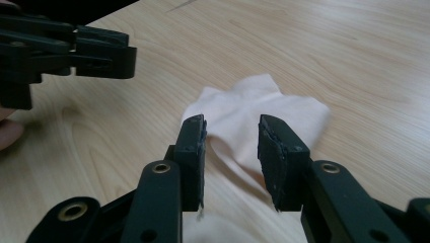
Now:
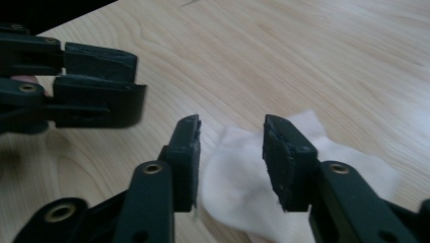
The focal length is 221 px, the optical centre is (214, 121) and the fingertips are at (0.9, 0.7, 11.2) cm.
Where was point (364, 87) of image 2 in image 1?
[311, 58]
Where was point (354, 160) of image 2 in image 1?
[294, 100]
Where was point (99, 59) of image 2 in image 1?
[102, 35]
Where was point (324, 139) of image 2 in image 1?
[277, 93]
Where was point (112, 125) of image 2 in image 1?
[113, 75]
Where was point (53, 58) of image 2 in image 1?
[68, 36]
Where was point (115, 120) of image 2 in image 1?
[115, 71]
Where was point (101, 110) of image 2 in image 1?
[107, 60]
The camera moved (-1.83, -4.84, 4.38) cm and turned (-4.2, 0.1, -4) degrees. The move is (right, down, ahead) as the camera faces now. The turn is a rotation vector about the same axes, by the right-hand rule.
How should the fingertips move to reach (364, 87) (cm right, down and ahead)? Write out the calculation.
Same point in image 1: (311, 58)
Lens distortion: small
Without the rotation = (311, 58) rotated by (4.2, -0.1, 4) degrees = (318, 47)
Disparity in x = 318 - 364 = -46 px
Pixels from centre = 318 - 214 = 104 px
Depth = (focal length * move right - pixels from centre * move ahead) / disparity = (221 * (-1.83) - 104 * 4.38) / (-46) = (-404.43 - 455.52) / (-46) = -859.95 / (-46) = 18.7 cm
Right of the camera = (x - centre x) * depth / focal length = (364 - 214) * 18.7 / 221 = 12.7 cm
Down from the camera = (y - centre y) * depth / focal length = (87 - 121) * 18.7 / 221 = -2.9 cm
Offset = (right, down, depth) - fingertips = (12.7, -2.9, 18.7) - (0.9, 0.7, 11.2) = (11.8, -3.6, 7.5) cm
Is that point where the fingertips would close? no
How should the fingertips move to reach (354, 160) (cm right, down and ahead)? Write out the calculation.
Same point in image 1: (294, 100)
Lens distortion: small
Without the rotation = (294, 100) rotated by (4.2, -0.1, 4) degrees = (296, 89)
Disparity in y = 89 - 160 = -71 px
Pixels from centre = 89 - 121 = -32 px
Depth = (focal length * move down - pixels from centre * move ahead) / disparity = (221 * (-4.84) - (-32) * 4.38) / (-71) = (-1069.64 - (-140.16)) / (-71) = -929.48 / (-71) = 13.1 cm
Right of the camera = (x - centre x) * depth / focal length = (354 - 214) * 13.1 / 221 = 8.3 cm
Down from the camera = (y - centre y) * depth / focal length = (160 - 121) * 13.1 / 221 = 2.3 cm
Offset = (right, down, depth) - fingertips = (8.3, 2.3, 13.1) - (0.9, 0.7, 11.2) = (7.4, 1.6, 1.9) cm
Is that point where the fingertips would close? no
